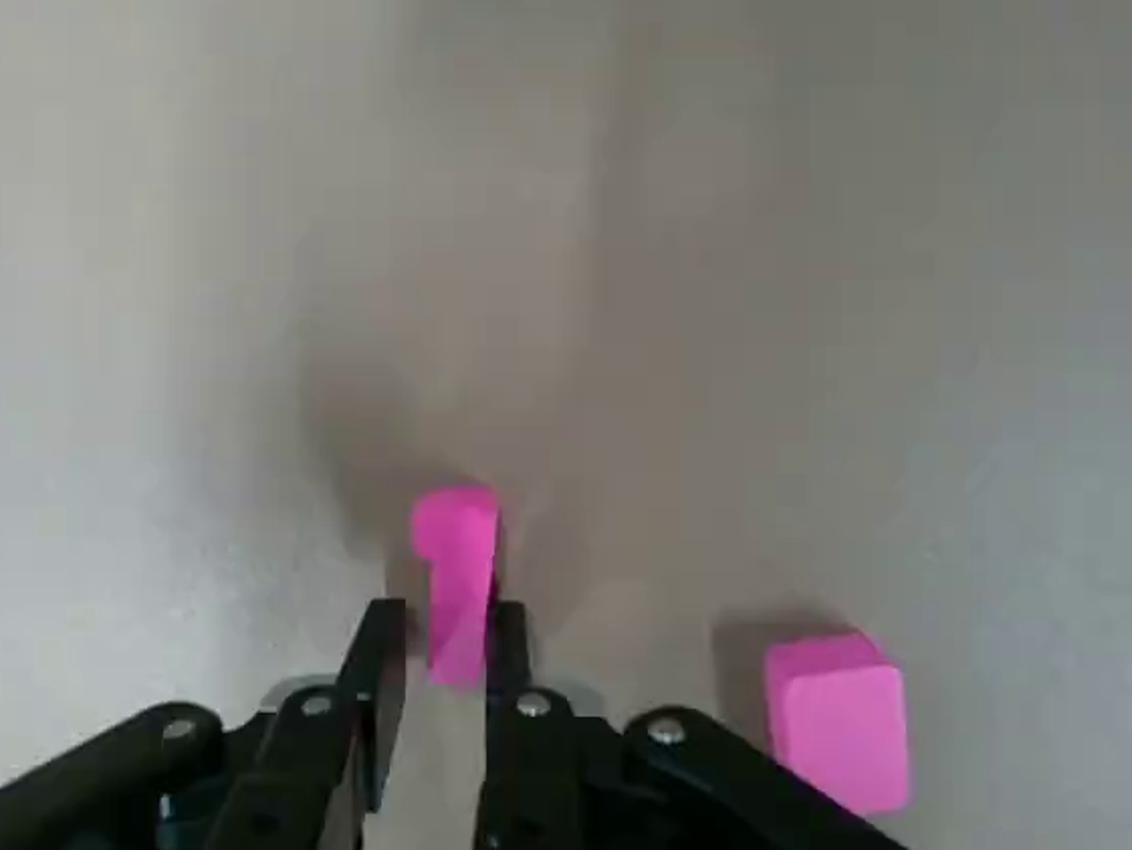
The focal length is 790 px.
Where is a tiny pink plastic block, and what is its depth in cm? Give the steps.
Position in the image: (838, 711)
Edge pixels: (771, 734), (905, 719)
Size in the image = sqrt((905 - 771)^2 + (734 - 719)^2) = 135 px
Physical size ≈ 2.5 cm
Depth = focal length * physical size / size in the image = 790 * 2.5 / 135 = 14.6 cm
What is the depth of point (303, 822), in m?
0.08
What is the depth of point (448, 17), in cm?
14.1
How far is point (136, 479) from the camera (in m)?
0.16
